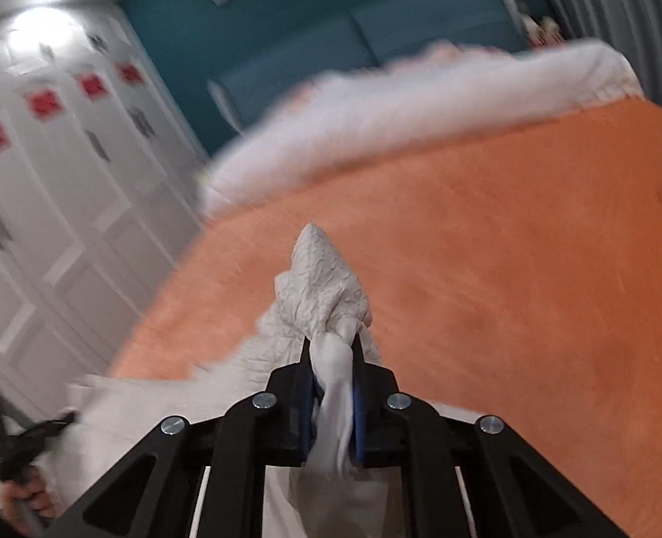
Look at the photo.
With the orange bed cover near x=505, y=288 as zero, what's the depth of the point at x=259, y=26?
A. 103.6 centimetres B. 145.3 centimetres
A.

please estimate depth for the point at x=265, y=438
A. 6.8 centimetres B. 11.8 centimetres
A.

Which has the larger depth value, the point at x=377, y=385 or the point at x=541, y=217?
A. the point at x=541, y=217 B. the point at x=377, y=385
A.

